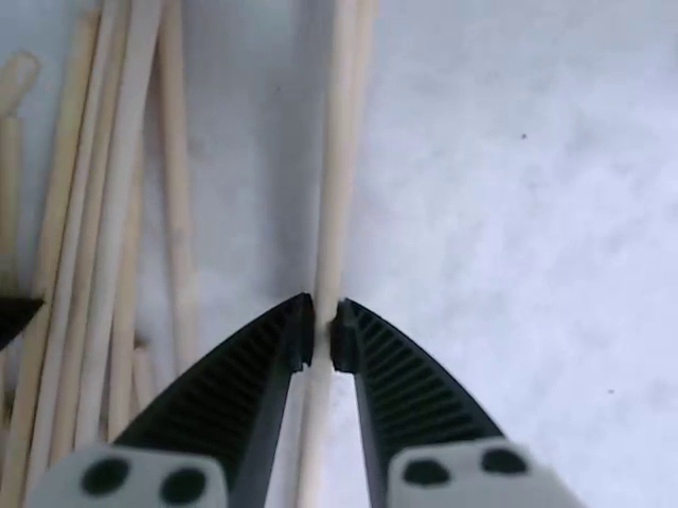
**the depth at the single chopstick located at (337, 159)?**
4.6 inches.

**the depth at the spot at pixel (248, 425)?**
3.4 inches.

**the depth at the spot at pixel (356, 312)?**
4.8 inches.

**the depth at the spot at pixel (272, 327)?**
4.5 inches.

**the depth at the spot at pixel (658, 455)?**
5.6 inches.

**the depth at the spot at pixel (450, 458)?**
2.9 inches.

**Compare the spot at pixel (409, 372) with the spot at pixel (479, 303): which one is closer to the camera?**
The spot at pixel (409, 372).

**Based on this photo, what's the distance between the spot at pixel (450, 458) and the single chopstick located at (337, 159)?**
2.8 inches.

